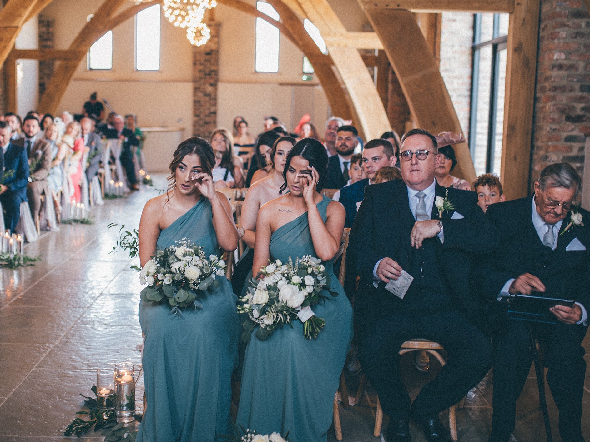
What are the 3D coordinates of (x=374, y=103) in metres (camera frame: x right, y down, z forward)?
(1.03, -1.53, 8.81)

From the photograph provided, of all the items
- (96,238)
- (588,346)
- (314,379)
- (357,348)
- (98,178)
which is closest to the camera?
(314,379)

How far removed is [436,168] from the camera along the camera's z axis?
4.52m

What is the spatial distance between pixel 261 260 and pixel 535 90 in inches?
147

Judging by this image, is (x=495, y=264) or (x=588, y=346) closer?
(x=495, y=264)

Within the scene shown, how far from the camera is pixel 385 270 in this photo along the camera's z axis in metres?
3.11

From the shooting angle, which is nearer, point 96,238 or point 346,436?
point 346,436

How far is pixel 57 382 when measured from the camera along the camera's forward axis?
3.67 m

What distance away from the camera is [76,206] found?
9.54 m

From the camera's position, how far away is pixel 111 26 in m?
14.8

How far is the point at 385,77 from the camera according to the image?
12.6m

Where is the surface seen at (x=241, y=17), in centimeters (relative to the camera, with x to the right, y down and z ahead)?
(-149, -564, 1854)

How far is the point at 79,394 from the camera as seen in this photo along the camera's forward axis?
3.51 m

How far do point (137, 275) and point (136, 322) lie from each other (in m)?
1.50

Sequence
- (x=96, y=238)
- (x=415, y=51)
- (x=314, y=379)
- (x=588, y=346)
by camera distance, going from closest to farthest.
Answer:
(x=314, y=379), (x=588, y=346), (x=415, y=51), (x=96, y=238)

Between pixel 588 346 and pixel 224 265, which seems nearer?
pixel 224 265

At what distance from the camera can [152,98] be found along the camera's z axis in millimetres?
18774

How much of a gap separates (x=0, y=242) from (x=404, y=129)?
25.2ft

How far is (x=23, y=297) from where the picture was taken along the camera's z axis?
536 centimetres

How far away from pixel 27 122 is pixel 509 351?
706 centimetres

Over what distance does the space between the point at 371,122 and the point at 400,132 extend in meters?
3.71

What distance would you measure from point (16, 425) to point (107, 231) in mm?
5565

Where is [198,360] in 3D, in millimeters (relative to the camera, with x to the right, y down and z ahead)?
(-417, 601, 2905)
